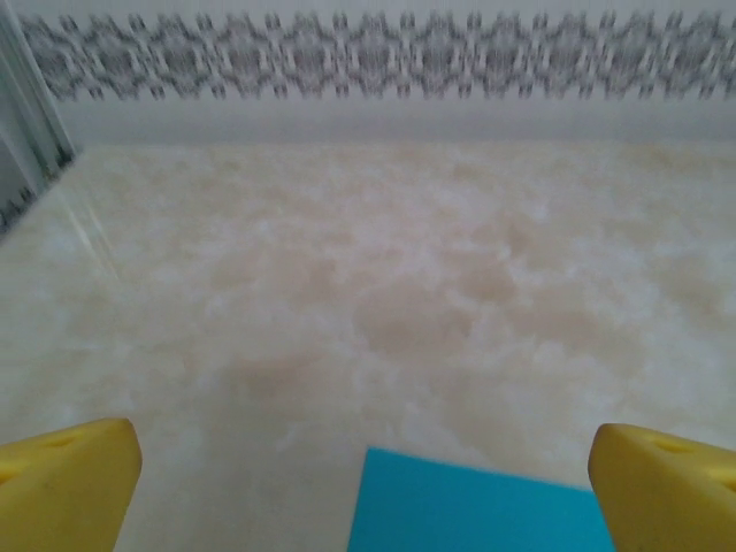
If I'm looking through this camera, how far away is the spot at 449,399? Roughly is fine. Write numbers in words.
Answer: twenty-four centimetres
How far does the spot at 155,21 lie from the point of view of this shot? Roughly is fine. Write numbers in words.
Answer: thirty-nine centimetres
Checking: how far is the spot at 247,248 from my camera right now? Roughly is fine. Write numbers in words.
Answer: thirty-three centimetres
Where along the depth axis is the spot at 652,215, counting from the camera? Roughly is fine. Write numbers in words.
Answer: thirty-six centimetres
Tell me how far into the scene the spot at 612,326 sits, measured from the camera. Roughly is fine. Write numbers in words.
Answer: twenty-seven centimetres
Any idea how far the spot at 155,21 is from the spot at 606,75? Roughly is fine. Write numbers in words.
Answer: forty-two centimetres
